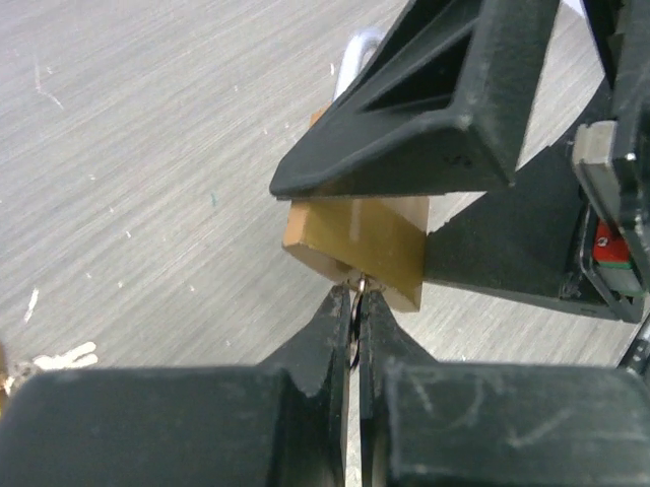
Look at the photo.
Out of the spot at 476,160 and the spot at 242,36, the one further from the camera is the spot at 242,36.
The spot at 594,427 is at a depth of 1.2 inches.
The Euclidean distance from the spot at 476,160 to the spot at 245,206 measures 12.9 inches.
The spot at 414,69 lies at roughly 3.9 inches from the camera.
Between the spot at 304,248 and the spot at 245,206, the one more in the foreground is the spot at 304,248.
The spot at 414,69 and the spot at 242,36 sit about 16.5 inches from each other.
The depth of the spot at 527,72 is 2.9 inches.
